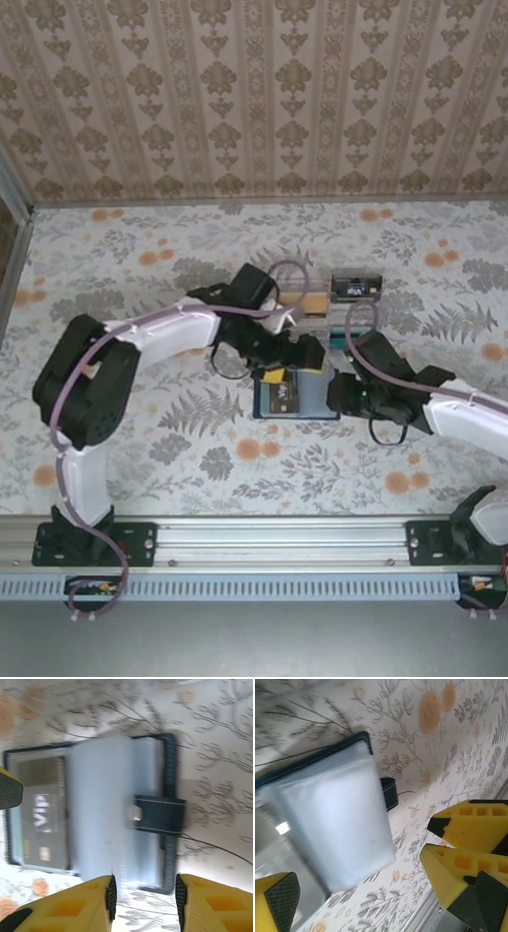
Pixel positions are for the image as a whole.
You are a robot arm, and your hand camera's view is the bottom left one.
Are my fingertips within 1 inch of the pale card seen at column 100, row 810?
No.

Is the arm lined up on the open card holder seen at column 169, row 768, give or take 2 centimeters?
No.

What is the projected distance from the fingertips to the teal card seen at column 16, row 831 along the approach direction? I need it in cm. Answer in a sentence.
The along-axis distance from the fingertips to the teal card seen at column 16, row 831 works out to 7.9 centimeters.

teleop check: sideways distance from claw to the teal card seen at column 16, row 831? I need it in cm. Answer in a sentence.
Compared with the fingertips, the teal card seen at column 16, row 831 sits off to the side by 10.9 centimeters to the left.

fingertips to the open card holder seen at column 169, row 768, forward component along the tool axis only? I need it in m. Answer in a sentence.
The forward offset of the open card holder seen at column 169, row 768 from the gripper's fingertips along the approach axis is 0.058 meters.

